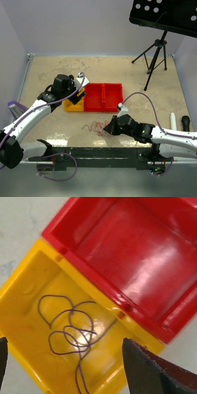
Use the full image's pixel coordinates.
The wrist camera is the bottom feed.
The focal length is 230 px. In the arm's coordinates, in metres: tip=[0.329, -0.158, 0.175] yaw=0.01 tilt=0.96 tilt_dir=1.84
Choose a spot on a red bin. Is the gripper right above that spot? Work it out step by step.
Red bin: at (62, 229)
Where the gripper would land: (109, 332)
Error right in the picture ≈ -0.040 m
Error up in the picture ≈ 0.116 m
Picture right, in the arm's axes = (cos(yaw), sin(yaw)) = (cos(0.01), sin(0.01)) = (1.000, 0.010)
Picture up, in the arm's axes = (-sin(yaw), cos(yaw)) = (-0.010, 1.000)
Move = error right × picture right + error up × picture up = -0.040 × (1.000, 0.010) + 0.116 × (-0.010, 1.000) = (-0.041, 0.116) m
Goal = tip + move = (0.329, -0.158) + (-0.041, 0.116) = (0.288, -0.042) m
Distance to move = √((-0.041)² + 0.116²) = 0.123 m
Lined up (within 0.02 m)? 0.123 ≥ 0.02, so no
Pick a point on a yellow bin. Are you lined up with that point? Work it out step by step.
Yellow bin: at (4, 310)
Where the gripper would land: (109, 332)
Error right in the picture ≈ -0.120 m
Error up in the picture ≈ 0.027 m
Picture right, in the arm's axes = (cos(yaw), sin(yaw)) = (cos(0.01), sin(0.01)) = (1.000, 0.010)
Picture up, in the arm's axes = (-sin(yaw), cos(yaw)) = (-0.010, 1.000)
Move = error right × picture right + error up × picture up = -0.120 × (1.000, 0.010) + 0.027 × (-0.010, 1.000) = (-0.120, 0.026) m
Goal = tip + move = (0.329, -0.158) + (-0.120, 0.026) = (0.209, -0.132) m
Distance to move = √((-0.120)² + 0.026²) = 0.123 m
Lined up (within 0.02 m)? 0.123 ≥ 0.02, so no
